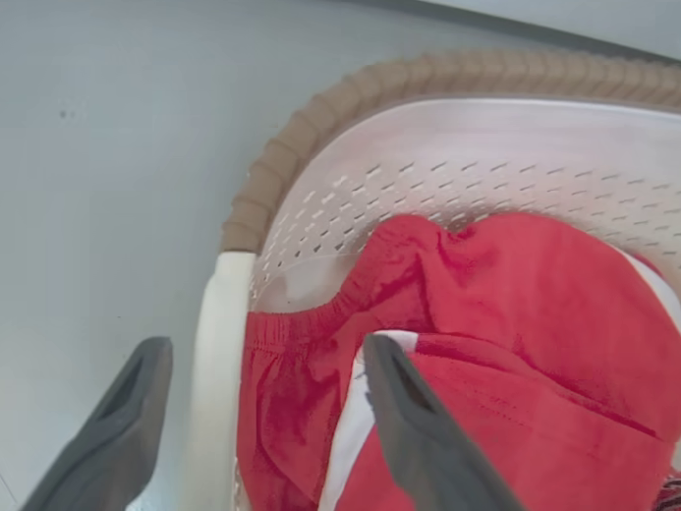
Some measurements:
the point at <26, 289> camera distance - 20.7 cm
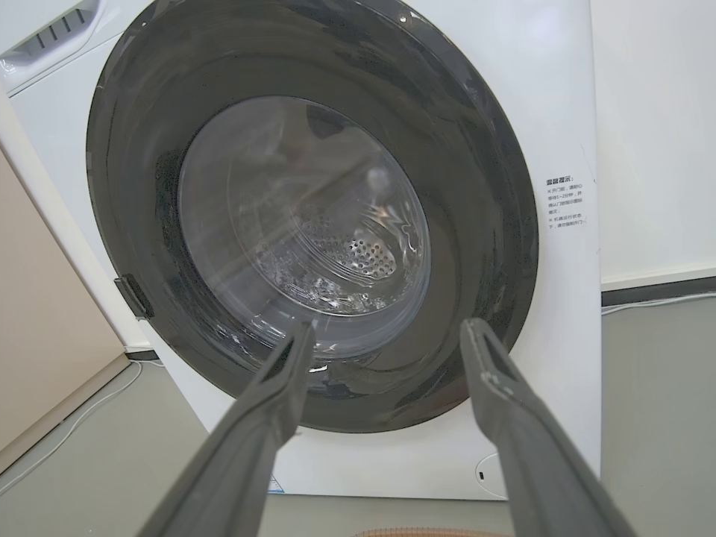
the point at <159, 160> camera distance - 35.2 cm
